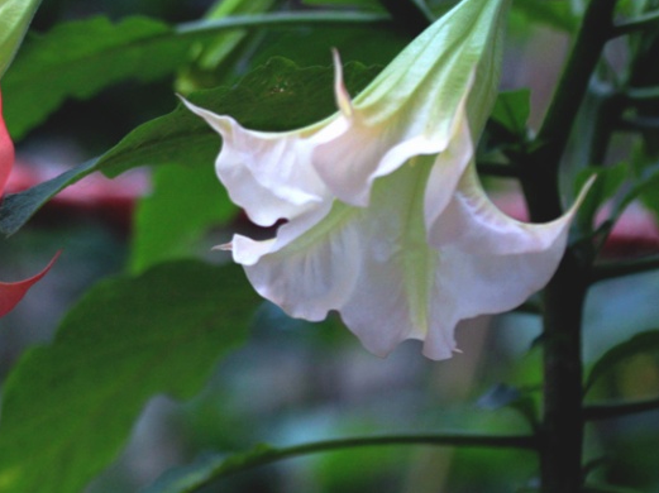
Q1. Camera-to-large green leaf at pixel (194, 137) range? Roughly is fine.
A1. 0.78 metres

